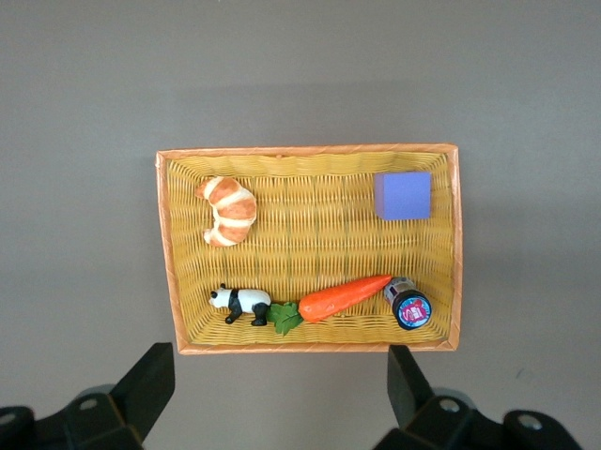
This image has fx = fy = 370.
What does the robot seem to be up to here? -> It seems to be positioned above a group of small objects, perhaps getting ready to pick one up, though its gripper isn't holding anything yet.
How far back from the lens is the whole tray at pixel (310,348)? Tell me briefly. -> Roughly 50.9 centimeters.
Distance of the whole tray at pixel (310,348) relative to point (345,421)? Tell me briefly. -> Estimated: 18.1 centimeters.
Check whether the distance from the camera to point (91,342) is below 30 centimeters. Reply YES or NO. -> NO
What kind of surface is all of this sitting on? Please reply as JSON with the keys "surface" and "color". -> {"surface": "plain, smooth flat surface", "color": "gray"}
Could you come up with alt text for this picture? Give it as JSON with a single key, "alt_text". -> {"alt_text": "Overhead view of a yellow wicker basket holding a toy croissant, a purple block, a panda figurine, a carrot and a small dark-lidded jar, with two black gripper fingers at the bottom edge."}
